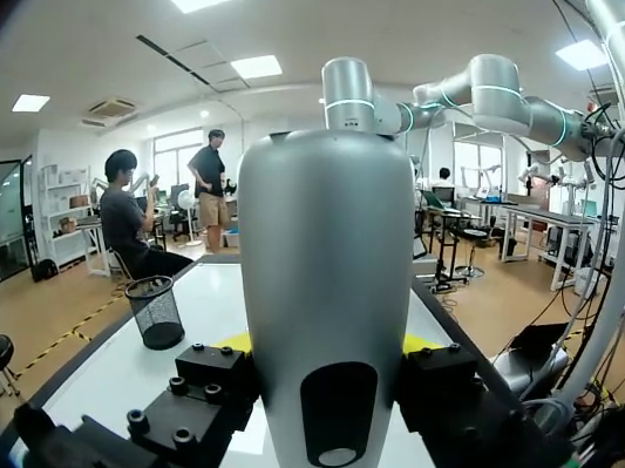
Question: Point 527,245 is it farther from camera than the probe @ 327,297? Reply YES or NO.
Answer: YES

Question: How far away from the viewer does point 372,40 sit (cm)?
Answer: I'd estimate 209.3 cm.

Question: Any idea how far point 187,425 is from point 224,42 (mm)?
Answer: Around 3031 mm, point to point.

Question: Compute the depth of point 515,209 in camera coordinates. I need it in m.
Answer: Estimated at 2.380 m.

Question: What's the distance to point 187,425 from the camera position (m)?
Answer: Roughly 0.046 m from the viewpoint.

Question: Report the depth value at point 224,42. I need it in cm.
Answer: I'd estimate 197.7 cm.

